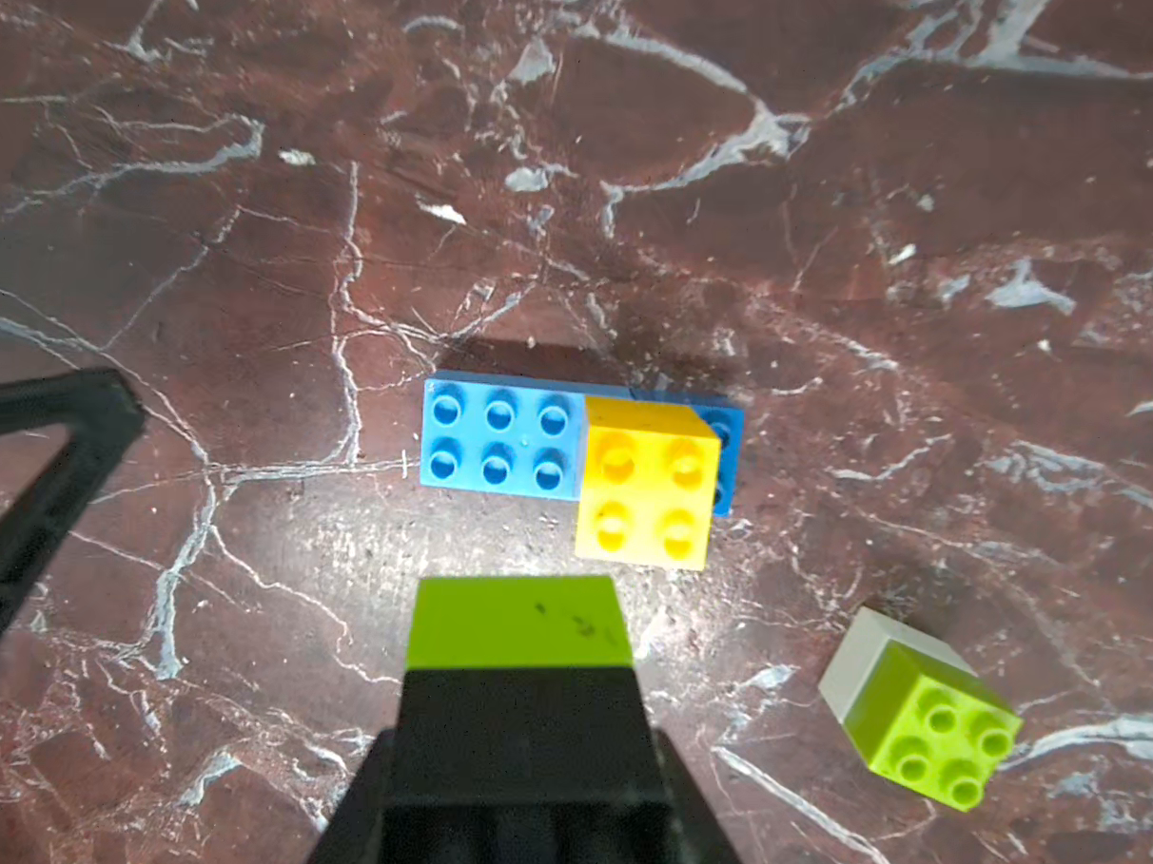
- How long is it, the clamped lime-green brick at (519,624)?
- Approximately 3.2 cm.
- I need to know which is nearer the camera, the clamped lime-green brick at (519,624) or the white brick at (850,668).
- The clamped lime-green brick.
